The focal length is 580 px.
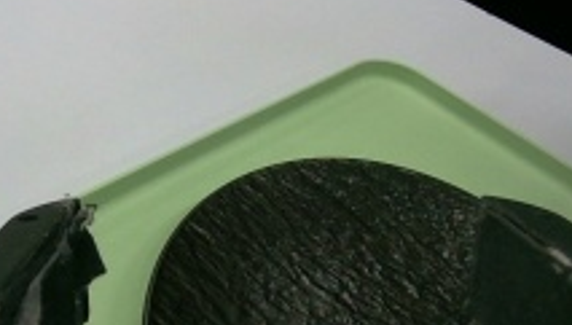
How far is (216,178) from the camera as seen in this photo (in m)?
0.313

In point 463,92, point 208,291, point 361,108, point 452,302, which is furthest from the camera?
point 463,92

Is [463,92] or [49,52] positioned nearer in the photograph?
[49,52]

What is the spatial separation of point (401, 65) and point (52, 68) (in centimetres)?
23.5

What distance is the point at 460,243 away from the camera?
0.976ft

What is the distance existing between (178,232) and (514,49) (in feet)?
1.189

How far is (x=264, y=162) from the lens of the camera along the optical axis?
33.1 cm

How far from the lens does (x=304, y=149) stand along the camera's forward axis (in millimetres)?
347

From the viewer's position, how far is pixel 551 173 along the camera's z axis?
0.375 m

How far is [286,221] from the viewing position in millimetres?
280

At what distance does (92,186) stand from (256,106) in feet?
0.427

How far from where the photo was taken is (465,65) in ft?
1.524

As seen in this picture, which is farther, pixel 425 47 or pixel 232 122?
pixel 425 47

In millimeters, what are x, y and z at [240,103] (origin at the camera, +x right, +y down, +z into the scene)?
(-30, -37, 371)

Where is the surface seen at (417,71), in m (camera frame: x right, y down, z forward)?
(0.090, -0.063, 0.419)

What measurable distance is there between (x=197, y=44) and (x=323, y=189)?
16.9cm

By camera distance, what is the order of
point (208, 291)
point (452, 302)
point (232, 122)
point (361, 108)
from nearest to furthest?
1. point (208, 291)
2. point (452, 302)
3. point (232, 122)
4. point (361, 108)

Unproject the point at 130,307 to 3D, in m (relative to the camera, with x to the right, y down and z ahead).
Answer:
(-0.067, 0.063, 0.244)

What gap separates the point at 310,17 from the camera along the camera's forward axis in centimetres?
47.1

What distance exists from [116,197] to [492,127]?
0.809 ft

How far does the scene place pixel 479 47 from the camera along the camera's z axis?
0.494 metres

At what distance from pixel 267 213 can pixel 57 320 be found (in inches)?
7.93

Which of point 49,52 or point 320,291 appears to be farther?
point 49,52
